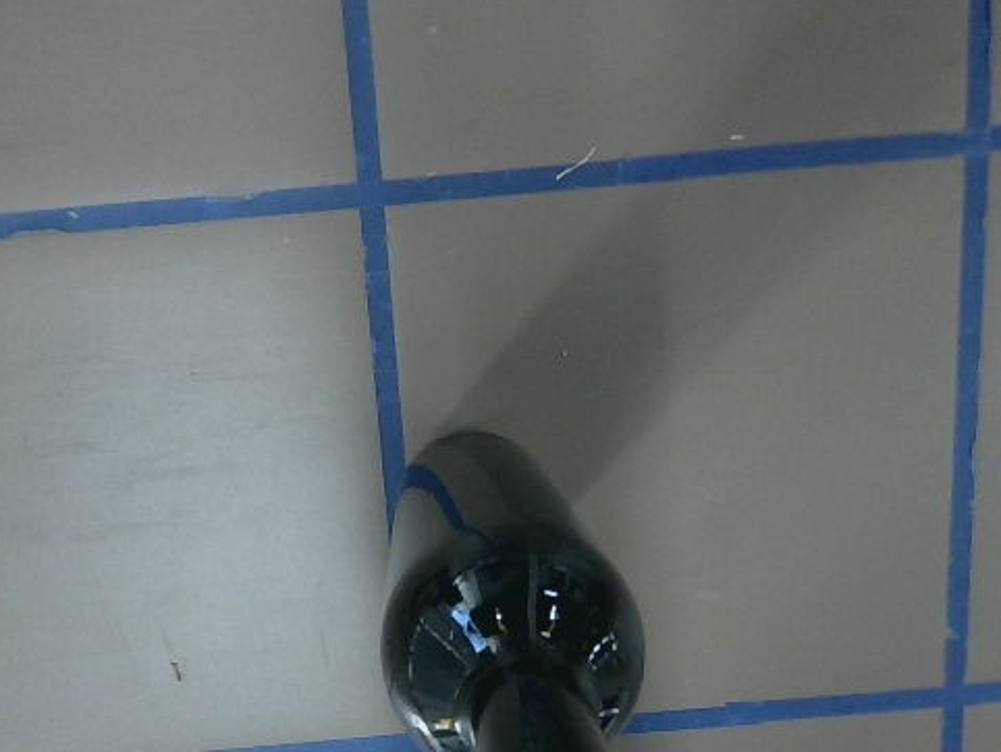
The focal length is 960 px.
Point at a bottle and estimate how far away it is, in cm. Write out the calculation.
Position in the image: (511, 645)
Edge pixels: (391, 699), (637, 686)
Size in the image = sqrt((637 - 391)^2 + (699 - 686)^2) = 246 px
Real size ≈ 6.5 cm
Distance = focal length * real size / size in the image = 960 * 6.5 / 246 = 25.4 cm
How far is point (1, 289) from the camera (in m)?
0.385
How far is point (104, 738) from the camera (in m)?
0.427
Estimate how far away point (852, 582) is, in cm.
41.6
